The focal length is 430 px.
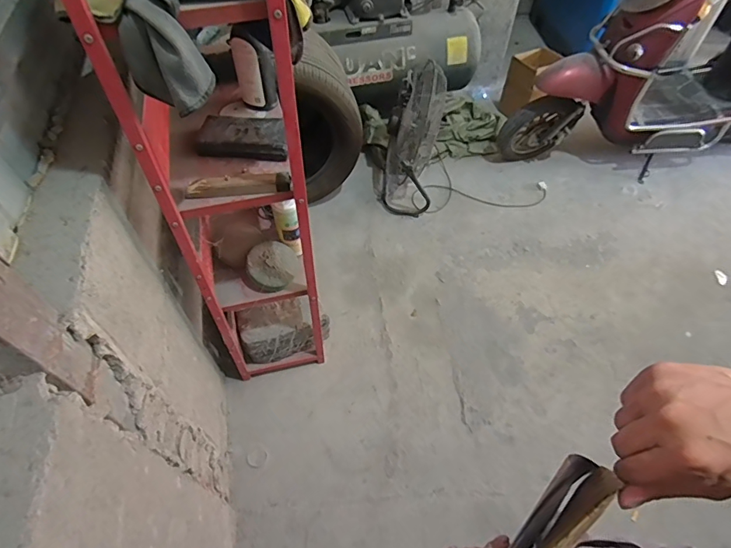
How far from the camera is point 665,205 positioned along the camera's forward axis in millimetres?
2034

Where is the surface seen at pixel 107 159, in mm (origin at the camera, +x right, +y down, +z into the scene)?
(-533, -236, 855)

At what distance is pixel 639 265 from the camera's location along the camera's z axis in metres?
1.82

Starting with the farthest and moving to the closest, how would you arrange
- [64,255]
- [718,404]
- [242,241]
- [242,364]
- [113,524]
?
[242,364] > [242,241] > [64,255] > [113,524] > [718,404]

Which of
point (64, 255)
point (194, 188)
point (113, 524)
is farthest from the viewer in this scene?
point (194, 188)

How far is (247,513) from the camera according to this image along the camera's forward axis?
1.22 metres

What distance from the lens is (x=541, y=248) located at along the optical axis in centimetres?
187.3

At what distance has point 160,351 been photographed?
0.94 metres

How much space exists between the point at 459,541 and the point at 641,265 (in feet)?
4.26

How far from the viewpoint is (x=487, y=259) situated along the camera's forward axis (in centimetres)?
182.0

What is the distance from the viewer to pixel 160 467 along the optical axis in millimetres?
808

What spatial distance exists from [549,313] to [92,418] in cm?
151.5

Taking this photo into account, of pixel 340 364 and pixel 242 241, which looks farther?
pixel 340 364

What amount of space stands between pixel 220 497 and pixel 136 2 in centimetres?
117.6

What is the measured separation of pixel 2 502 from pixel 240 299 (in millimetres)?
783

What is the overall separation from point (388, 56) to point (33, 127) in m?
1.61

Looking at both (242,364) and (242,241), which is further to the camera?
(242,364)

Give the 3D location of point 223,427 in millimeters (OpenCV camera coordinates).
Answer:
(-453, 487, 1341)

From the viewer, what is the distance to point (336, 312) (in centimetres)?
163.7

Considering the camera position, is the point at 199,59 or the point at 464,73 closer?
the point at 199,59

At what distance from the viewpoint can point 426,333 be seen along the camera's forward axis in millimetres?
1623

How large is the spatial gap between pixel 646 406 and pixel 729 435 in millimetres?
45

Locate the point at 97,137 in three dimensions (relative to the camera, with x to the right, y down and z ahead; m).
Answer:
(-0.577, -0.294, 0.891)
